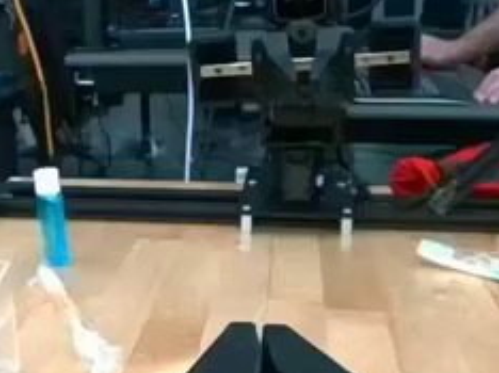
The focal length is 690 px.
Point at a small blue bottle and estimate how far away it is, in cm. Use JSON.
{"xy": [43, 175], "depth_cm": 63.7}
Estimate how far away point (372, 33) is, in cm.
56.5
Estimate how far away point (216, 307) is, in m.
0.57
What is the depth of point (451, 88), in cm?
118.8
